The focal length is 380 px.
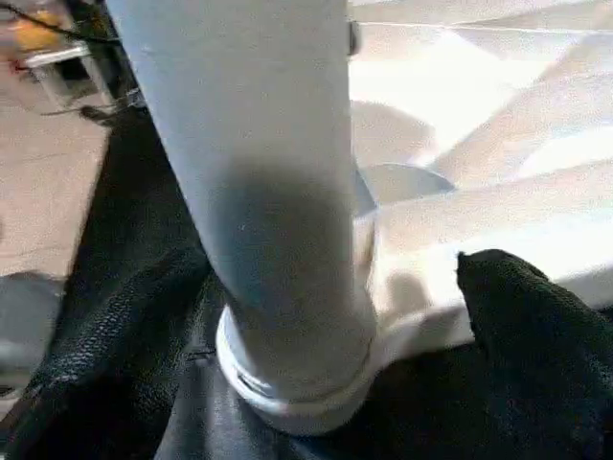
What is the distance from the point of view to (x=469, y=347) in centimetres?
18.0

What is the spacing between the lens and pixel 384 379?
17.2 centimetres

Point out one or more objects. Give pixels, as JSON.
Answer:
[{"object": "white tapered table leg", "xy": [258, 182]}, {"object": "black mat", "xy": [125, 279]}]

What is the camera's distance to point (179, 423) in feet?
0.546

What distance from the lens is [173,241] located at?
0.764ft

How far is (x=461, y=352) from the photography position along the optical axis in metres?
0.179

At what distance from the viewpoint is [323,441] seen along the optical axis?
0.515ft
